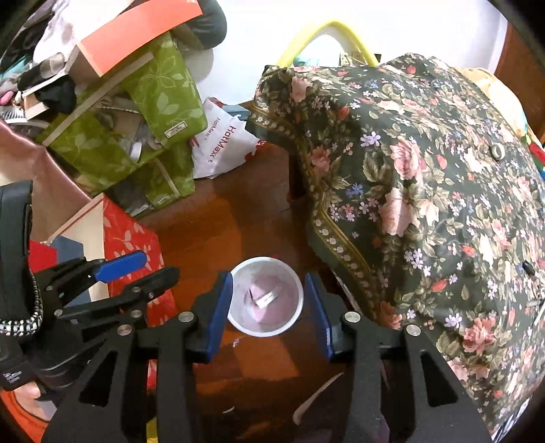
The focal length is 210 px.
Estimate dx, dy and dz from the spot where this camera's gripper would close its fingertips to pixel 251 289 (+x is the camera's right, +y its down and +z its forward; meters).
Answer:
(-0.046, 0.155, 0.472)

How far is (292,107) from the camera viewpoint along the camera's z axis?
14.02 inches

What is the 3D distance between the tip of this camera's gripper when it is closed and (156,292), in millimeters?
82

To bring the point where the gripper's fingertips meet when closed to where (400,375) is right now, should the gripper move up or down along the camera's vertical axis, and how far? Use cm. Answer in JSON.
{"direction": "down", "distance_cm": 2.0}

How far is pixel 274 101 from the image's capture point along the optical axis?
1.287 feet

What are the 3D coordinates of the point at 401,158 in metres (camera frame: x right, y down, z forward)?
(0.161, -0.079, 0.204)

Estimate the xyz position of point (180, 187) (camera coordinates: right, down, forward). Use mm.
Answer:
(-329, -143, 746)

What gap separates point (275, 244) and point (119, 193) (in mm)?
616

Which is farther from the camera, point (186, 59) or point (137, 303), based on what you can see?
point (186, 59)

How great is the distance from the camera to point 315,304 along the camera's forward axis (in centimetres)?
9.6

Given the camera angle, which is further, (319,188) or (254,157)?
(254,157)

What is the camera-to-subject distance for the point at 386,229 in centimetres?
22.9

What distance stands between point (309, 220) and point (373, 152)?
0.503 feet

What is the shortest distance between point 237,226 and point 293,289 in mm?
326

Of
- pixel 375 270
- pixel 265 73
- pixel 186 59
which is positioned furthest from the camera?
pixel 186 59

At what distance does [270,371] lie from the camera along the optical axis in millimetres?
524

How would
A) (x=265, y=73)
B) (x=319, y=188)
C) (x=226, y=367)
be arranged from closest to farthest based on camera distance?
(x=319, y=188) → (x=265, y=73) → (x=226, y=367)

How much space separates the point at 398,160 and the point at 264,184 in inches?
24.08

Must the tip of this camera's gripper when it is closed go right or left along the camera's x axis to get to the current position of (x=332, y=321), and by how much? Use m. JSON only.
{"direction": "right", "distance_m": 0.026}

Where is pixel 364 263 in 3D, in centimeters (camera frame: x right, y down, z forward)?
(14.6, 5.6, 28.3)

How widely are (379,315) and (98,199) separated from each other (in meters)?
0.69

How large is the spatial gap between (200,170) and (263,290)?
1.701 feet

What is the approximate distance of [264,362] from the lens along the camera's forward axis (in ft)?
1.76

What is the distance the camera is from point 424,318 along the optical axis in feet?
0.64

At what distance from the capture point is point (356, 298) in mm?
315

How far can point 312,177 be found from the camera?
0.34 metres
